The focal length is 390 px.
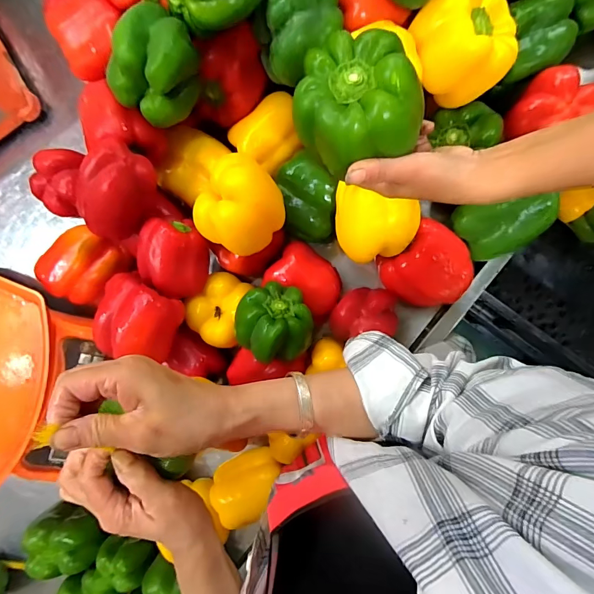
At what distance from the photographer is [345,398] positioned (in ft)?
0.982

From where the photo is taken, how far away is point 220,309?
18.62 inches

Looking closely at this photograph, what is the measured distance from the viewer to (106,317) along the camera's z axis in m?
0.417

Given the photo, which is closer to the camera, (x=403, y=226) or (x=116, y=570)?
(x=403, y=226)

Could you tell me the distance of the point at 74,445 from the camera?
9.47 inches

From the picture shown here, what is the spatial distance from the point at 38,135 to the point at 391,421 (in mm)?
645

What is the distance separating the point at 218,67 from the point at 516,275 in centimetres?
76.9

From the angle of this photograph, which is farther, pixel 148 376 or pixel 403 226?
pixel 403 226

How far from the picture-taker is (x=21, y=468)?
479mm

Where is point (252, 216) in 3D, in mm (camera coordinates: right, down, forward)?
(-46, -81, 411)

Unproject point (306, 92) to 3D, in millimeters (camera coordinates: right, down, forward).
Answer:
(7, -157, 313)

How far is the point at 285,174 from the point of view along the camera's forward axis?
0.462 m

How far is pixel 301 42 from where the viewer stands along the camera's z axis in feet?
1.343

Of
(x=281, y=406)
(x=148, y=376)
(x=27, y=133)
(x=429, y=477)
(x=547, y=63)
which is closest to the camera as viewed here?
(x=429, y=477)

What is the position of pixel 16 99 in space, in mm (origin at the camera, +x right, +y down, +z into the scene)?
(-381, -265, 550)

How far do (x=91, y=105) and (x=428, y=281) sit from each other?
418 mm

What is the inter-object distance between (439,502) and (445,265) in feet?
0.962

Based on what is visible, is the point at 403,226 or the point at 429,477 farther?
the point at 403,226

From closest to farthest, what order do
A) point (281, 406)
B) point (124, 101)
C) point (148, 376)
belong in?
point (148, 376) < point (281, 406) < point (124, 101)

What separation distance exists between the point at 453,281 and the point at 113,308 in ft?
1.246

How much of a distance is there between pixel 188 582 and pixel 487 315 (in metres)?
0.826

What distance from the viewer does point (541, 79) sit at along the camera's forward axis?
444mm

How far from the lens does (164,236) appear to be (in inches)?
17.16
